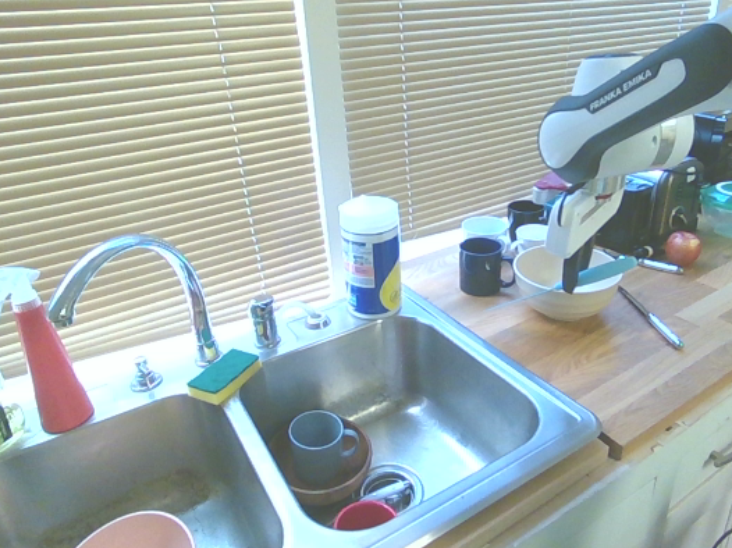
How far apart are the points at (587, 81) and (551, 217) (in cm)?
17.8
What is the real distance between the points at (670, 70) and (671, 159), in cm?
17.8
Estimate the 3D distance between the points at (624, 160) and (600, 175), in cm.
3.0
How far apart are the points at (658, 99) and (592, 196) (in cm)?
26.6
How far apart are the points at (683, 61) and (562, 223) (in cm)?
28.5
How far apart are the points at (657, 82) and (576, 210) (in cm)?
24.6
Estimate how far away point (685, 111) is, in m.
0.49
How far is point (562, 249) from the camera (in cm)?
73.2
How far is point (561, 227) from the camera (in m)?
0.72
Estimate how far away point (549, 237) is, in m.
0.74
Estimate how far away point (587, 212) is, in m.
0.76
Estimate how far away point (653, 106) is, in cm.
50.2
